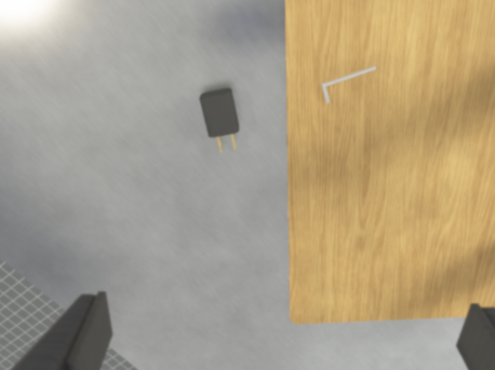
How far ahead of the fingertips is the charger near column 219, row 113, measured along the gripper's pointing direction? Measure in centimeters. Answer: About 27.7 cm
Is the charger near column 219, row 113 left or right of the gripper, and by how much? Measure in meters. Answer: 0.035 m to the left
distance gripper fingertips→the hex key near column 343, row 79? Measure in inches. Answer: About 12.0 in
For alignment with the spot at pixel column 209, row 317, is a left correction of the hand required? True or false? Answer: True
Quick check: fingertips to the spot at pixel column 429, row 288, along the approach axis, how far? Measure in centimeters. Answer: About 29.1 cm
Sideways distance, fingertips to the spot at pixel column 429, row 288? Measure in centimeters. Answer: 18.8 cm to the right
